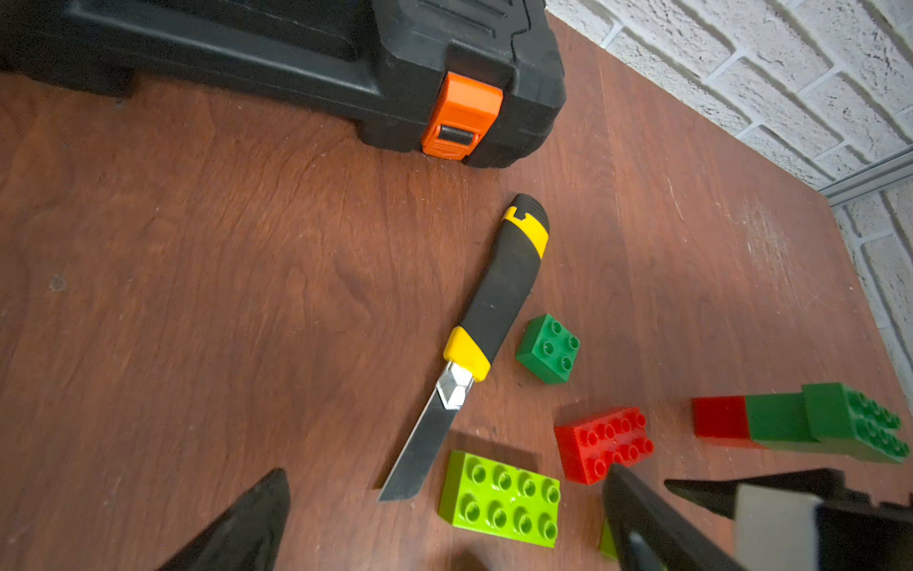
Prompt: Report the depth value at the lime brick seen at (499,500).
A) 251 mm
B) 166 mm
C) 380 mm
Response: B

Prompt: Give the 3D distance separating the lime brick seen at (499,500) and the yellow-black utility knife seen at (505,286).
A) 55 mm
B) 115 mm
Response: B

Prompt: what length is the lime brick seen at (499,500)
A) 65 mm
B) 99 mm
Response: A

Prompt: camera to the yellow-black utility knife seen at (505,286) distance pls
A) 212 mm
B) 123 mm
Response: A

